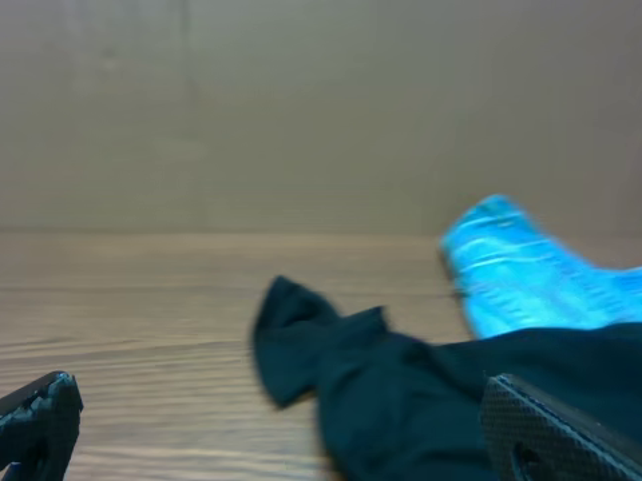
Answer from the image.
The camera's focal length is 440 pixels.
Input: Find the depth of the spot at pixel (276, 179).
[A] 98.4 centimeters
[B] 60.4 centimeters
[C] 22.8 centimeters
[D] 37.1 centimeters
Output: [B] 60.4 centimeters
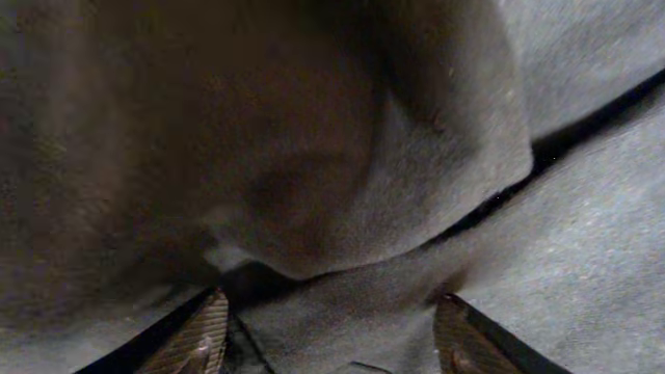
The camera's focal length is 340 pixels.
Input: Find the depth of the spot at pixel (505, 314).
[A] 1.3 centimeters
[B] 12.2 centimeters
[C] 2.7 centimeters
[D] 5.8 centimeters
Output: [B] 12.2 centimeters
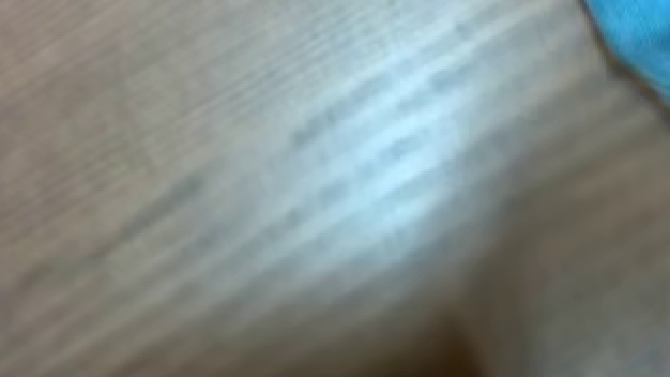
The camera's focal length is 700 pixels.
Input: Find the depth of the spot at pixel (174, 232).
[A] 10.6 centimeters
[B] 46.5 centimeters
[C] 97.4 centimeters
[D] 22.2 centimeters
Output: [D] 22.2 centimeters
